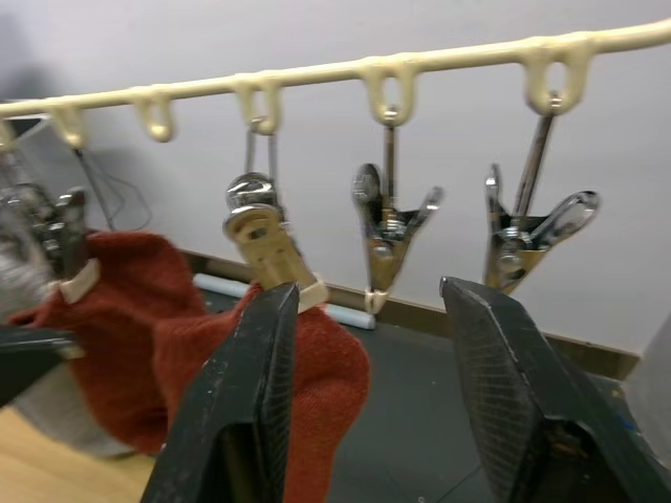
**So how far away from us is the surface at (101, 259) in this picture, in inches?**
8.7

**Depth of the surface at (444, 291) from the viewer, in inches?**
4.2

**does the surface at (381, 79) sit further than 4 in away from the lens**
yes

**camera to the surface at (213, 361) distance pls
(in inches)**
2.8

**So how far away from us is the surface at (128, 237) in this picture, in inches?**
8.9

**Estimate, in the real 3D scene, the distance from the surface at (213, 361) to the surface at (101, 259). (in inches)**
7.4

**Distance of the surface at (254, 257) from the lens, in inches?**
6.5

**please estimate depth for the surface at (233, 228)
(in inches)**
6.3

